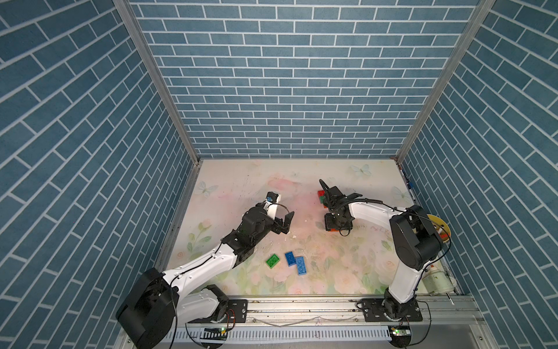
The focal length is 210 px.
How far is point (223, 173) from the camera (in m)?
1.19
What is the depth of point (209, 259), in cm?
52.6
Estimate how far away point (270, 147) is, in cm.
121.1
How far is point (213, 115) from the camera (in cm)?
105.3
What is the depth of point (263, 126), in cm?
110.1
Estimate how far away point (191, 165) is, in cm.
124.7
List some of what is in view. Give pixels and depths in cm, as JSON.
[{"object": "green square lego brick", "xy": [272, 261], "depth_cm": 85.2}, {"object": "dark blue lego brick", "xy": [289, 256], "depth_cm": 86.8}, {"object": "aluminium front rail", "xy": [228, 311], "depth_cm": 74.3}]
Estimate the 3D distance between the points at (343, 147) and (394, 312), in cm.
80.6
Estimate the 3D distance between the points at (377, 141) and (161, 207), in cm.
112.4
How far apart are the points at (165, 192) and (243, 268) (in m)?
0.50
